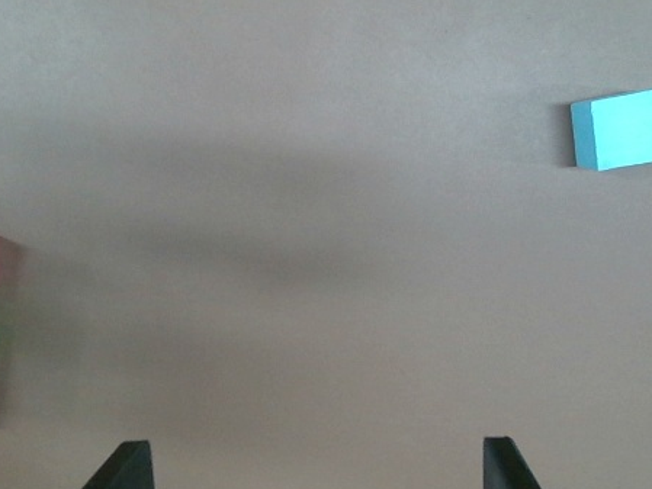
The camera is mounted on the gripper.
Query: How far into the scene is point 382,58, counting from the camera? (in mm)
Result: Approximately 510 millimeters.
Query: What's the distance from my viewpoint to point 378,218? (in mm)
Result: Point 378,218 sits about 541 millimeters away.
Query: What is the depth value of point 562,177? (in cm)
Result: Somewhere near 51.0 centimeters.
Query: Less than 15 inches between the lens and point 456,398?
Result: nope
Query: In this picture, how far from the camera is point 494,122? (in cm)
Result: About 50.8 centimeters.
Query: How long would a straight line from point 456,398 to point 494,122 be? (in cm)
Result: Just about 27.7 centimeters.
